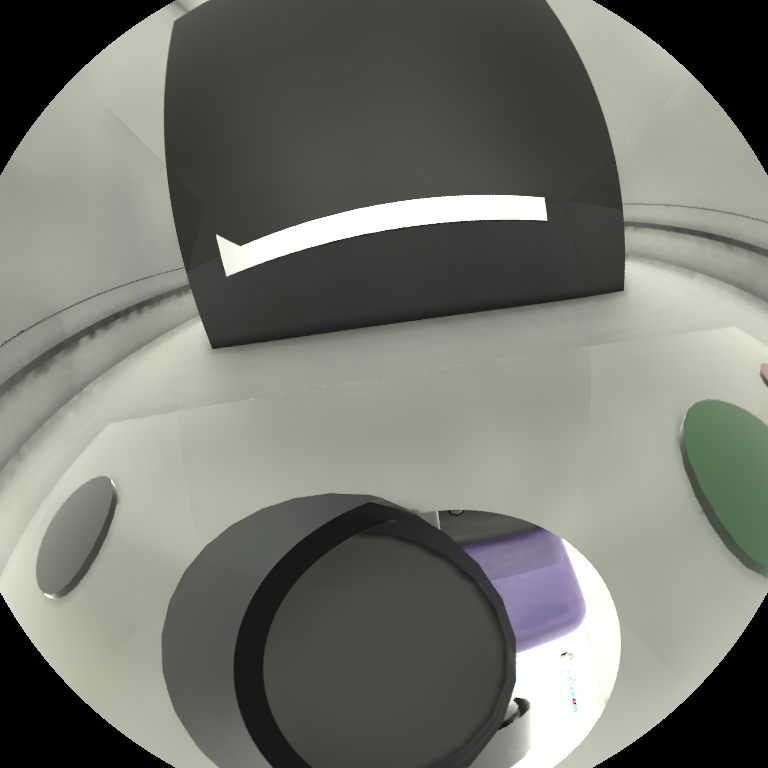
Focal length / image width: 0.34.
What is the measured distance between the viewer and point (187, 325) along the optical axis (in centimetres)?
15.3

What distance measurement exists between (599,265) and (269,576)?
144 millimetres

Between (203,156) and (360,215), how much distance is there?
79 millimetres

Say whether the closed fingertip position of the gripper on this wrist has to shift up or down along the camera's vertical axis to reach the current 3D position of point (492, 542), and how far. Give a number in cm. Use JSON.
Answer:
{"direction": "down", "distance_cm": 2.8}

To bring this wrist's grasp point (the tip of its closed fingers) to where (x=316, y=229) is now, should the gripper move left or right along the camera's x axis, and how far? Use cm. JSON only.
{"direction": "left", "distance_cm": 2.8}

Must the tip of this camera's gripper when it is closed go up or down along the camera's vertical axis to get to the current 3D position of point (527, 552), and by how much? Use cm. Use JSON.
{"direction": "down", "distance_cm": 2.8}

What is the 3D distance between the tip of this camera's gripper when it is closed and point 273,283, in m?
0.094

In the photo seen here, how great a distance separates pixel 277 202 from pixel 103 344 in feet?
0.398

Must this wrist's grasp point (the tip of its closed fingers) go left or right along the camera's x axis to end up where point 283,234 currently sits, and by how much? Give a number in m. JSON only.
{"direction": "left", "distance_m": 0.041}

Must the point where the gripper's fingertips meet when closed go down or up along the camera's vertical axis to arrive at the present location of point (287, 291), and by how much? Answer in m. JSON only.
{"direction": "up", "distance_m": 0.047}

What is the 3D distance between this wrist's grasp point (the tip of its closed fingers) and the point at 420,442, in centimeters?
13.4

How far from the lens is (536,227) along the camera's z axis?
0.260 ft

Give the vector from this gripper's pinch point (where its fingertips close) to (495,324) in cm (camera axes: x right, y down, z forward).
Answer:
(3.5, -3.1, -7.4)

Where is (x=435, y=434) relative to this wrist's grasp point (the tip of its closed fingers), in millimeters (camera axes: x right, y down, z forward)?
(2, -5, -133)

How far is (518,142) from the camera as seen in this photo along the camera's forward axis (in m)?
0.062

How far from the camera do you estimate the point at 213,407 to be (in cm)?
3.9

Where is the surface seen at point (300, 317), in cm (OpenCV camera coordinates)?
(-3.4, -2.7, 10.1)

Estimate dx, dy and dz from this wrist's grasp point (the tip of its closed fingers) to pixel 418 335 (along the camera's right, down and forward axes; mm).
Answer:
(8, -26, -72)

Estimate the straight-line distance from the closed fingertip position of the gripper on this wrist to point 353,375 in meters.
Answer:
0.092

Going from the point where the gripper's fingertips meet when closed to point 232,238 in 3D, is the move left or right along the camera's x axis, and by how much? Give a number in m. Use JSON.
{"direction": "left", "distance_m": 0.064}
